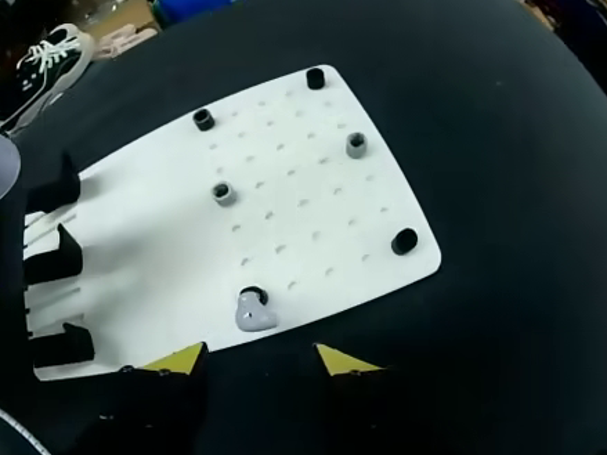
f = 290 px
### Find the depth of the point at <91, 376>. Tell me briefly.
14.0 centimetres or so.

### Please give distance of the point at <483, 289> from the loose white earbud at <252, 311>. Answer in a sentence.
It comes to 12.8 centimetres.

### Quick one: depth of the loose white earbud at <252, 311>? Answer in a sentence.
I'd estimate 11.1 centimetres.

